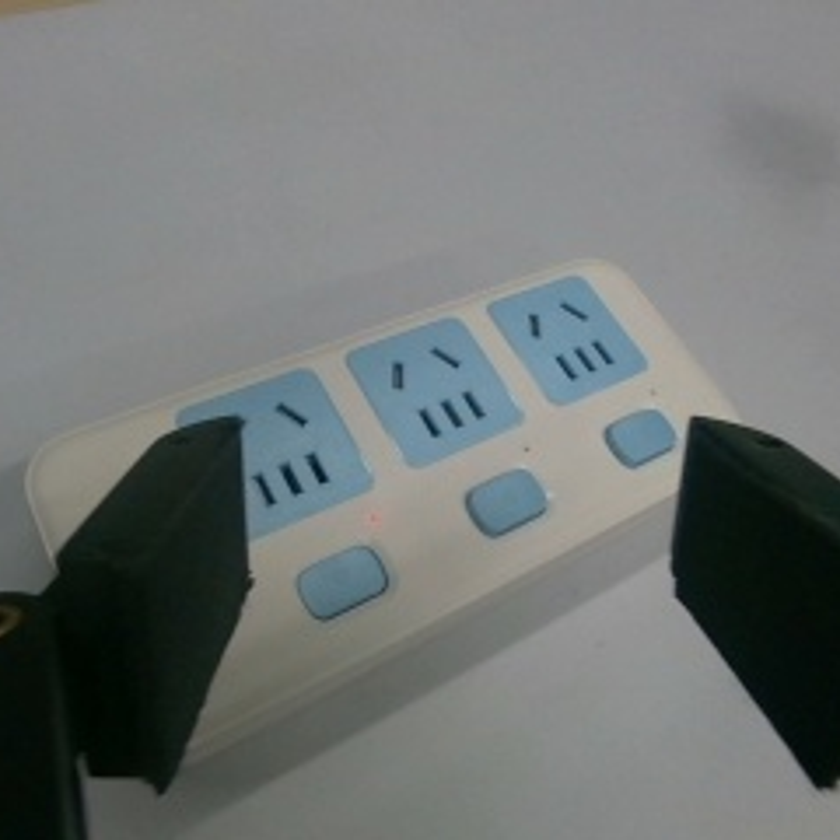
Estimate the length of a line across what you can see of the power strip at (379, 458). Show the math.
Actual span ~ 7.0 cm
Endpoints: (324, 348), (459, 617)
Span in the image = sqrt((459 - 324)**2 + (617 - 348)**2) = 301 px
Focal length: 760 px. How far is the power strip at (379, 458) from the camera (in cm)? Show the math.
Distance from the camera = focal length * actual span / span in the image = 760 * 7.0 / 301 = 17.7 cm
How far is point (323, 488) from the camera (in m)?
0.17
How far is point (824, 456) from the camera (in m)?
0.24
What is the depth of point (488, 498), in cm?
17.1
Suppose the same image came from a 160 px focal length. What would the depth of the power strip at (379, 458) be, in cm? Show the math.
Distance from the camera = focal length * actual span / span in the image = 160 * 7.0 / 301 = 3.7 cm
